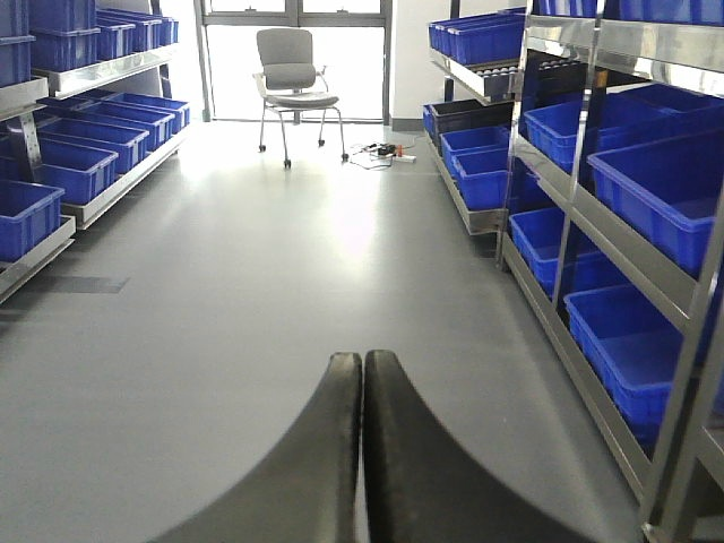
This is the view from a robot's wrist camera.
Input: From where this photo was taken, how far away is pixel (371, 208) (meters)? Format: JSON
Output: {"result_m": 3.2}
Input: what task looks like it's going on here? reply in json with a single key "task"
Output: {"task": "no clear task, the gripper is just facing down an open aisle and isn't holding anything"}
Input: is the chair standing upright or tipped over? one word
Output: upright
Input: Quick one: how much further out is pixel (463, 242) than pixel (247, 284) (meters)? Format: JSON
Output: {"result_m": 0.4}
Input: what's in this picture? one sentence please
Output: a wide aisle with a grey floor between metal shelves full of blue bins, with a grey chair and some cables on the floor near a bright window at the far end, and two dark gripper fingers in the foreground.
Input: The power strip near (385, 153) and pixel (306, 216): which is further from the camera? Format: JSON
Output: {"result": "power strip near (385, 153)"}
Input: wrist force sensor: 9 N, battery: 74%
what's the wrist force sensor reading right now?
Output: 9 N
